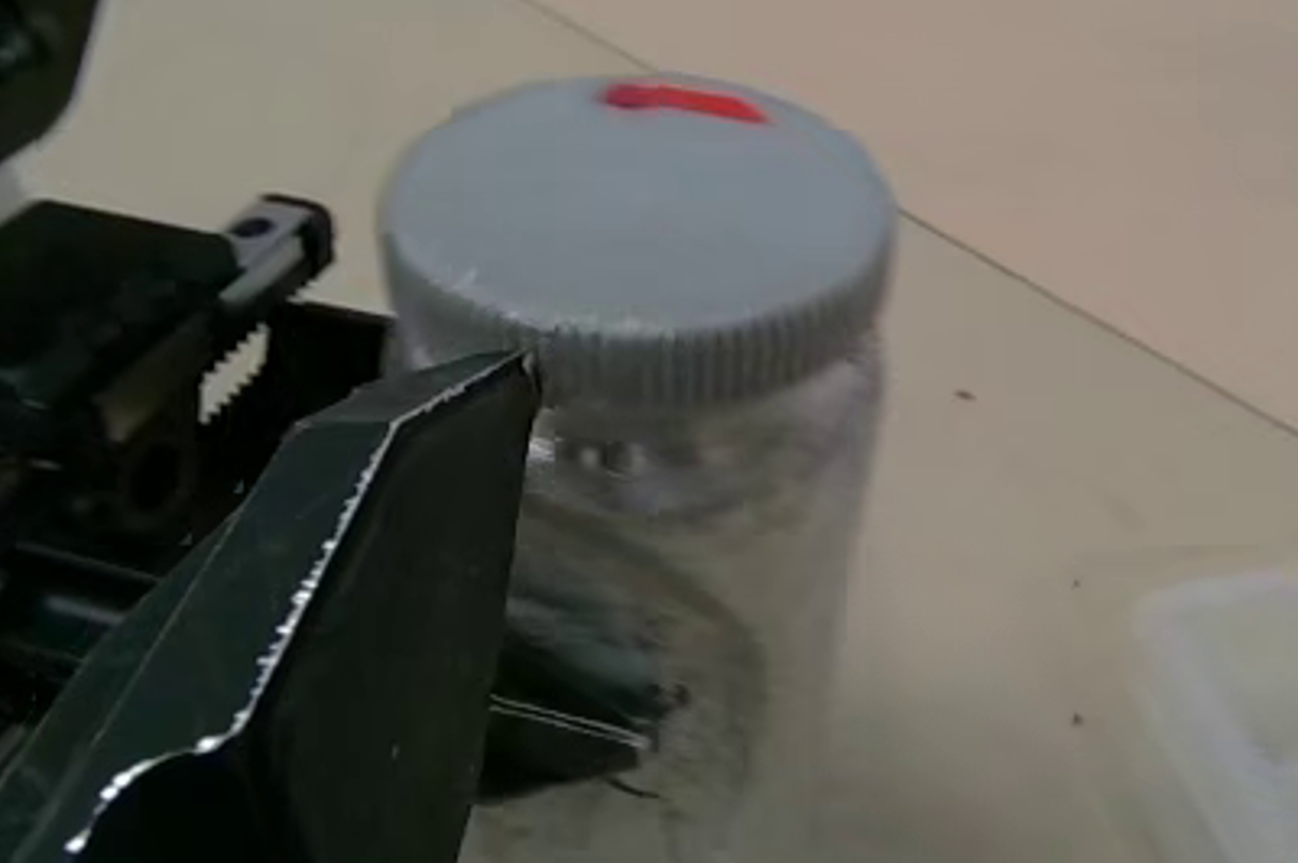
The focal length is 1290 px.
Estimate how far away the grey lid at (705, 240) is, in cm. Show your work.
Physical span: about 4.9 cm
Endpoints: (384, 240), (890, 240)
Span in the image = 890 - 384 = 506 px
Depth = focal length * physical span / span in the image = 1290 * 4.9 / 506 = 12.5 cm
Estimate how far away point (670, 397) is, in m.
0.112
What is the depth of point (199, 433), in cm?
16.0
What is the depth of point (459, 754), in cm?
8.3
